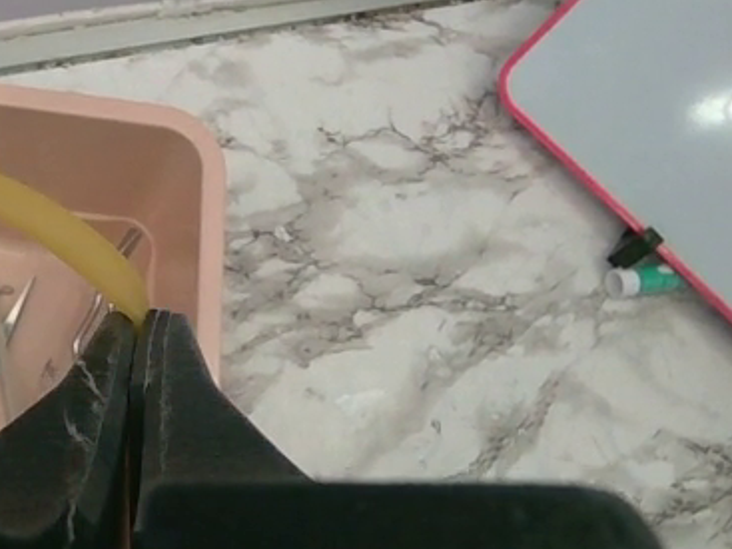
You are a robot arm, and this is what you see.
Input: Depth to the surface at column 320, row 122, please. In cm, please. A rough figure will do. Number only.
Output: 59
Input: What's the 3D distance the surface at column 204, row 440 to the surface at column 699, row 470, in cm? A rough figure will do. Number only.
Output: 58
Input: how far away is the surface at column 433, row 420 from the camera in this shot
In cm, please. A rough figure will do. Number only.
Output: 55
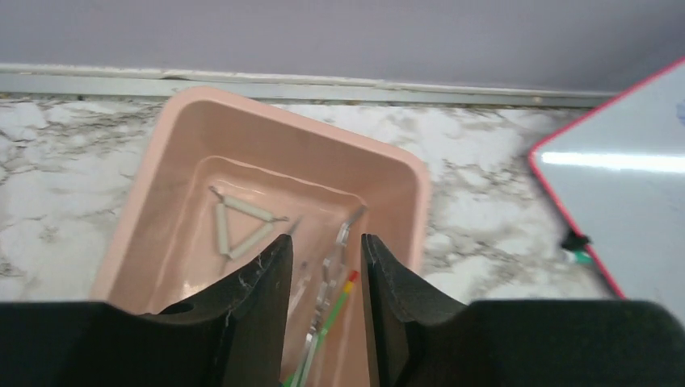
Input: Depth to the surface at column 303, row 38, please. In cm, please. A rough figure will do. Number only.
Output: 38
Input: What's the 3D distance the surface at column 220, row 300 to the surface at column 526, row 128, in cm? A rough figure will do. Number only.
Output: 58
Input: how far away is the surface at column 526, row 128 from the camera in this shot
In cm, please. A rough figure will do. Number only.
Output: 55
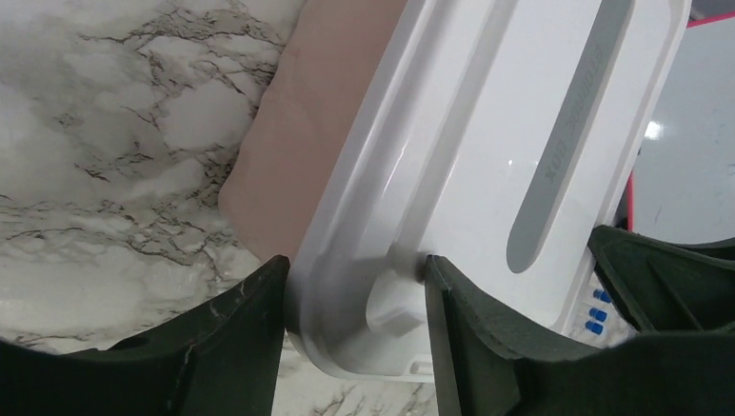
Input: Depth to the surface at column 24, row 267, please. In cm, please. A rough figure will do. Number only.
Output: 21
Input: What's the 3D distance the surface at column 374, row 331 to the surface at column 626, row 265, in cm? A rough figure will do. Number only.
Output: 18
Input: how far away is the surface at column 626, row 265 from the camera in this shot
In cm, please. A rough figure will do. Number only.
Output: 24
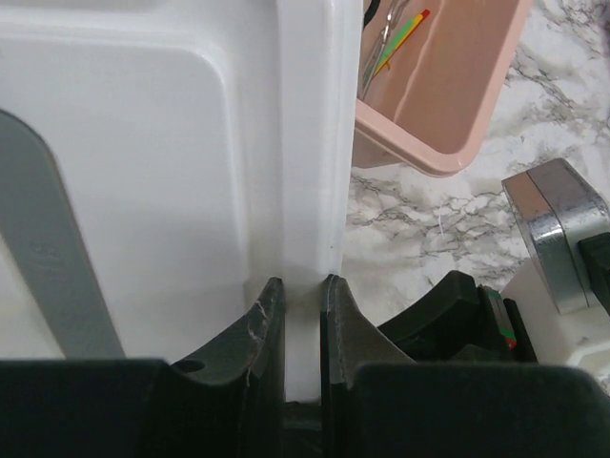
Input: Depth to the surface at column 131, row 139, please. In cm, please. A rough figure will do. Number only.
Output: 12
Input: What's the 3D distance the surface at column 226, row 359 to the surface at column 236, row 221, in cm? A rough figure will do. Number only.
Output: 7
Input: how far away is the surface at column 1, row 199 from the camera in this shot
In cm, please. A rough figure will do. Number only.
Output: 13
